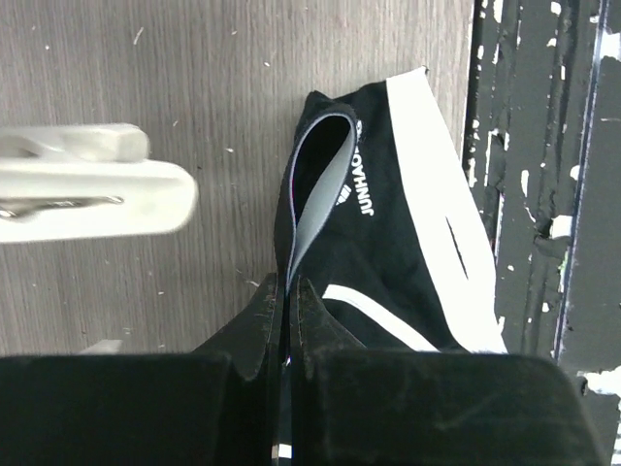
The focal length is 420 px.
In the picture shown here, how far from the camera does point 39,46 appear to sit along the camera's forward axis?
0.218m

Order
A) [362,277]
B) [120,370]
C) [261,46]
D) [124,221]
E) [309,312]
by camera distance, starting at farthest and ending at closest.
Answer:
[362,277] → [261,46] → [309,312] → [124,221] → [120,370]

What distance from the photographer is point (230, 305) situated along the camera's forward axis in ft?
0.814

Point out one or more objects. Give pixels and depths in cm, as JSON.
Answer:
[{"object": "white clip", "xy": [63, 194], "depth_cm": 6.6}, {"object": "folded waistband", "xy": [320, 180], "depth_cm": 13.6}]

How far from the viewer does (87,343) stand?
9.92 inches

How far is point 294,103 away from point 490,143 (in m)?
0.108

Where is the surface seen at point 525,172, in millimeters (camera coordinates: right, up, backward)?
(118, 33, -235)

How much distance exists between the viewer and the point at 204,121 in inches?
8.94

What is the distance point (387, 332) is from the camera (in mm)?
247

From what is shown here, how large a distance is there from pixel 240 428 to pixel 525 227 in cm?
23.2

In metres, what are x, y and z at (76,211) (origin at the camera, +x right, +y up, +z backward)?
(-0.040, 0.004, -0.069)

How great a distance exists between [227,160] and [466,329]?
0.169 metres

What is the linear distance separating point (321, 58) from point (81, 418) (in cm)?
22.0

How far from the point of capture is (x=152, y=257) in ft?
0.793

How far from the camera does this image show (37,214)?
0.065 metres

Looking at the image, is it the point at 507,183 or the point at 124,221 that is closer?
the point at 124,221

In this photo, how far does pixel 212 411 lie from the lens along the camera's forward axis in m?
0.034

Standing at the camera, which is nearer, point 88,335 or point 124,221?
point 124,221
